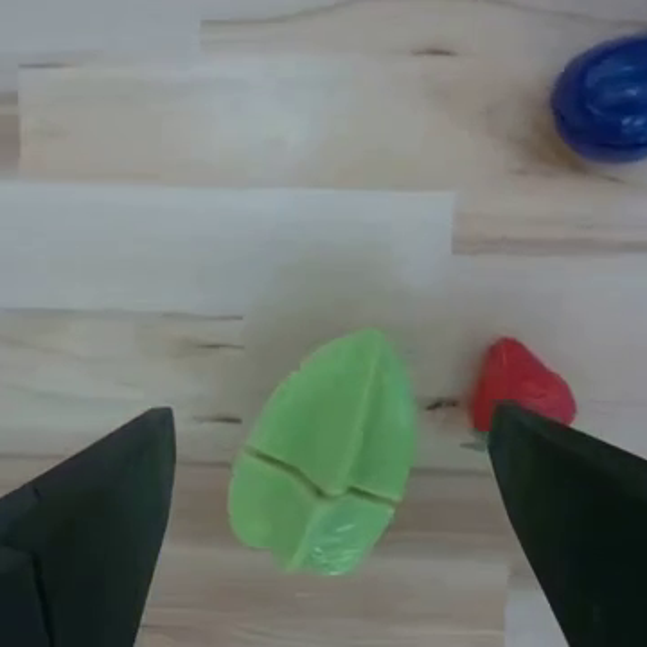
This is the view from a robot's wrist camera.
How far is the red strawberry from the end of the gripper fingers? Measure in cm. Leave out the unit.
9.4
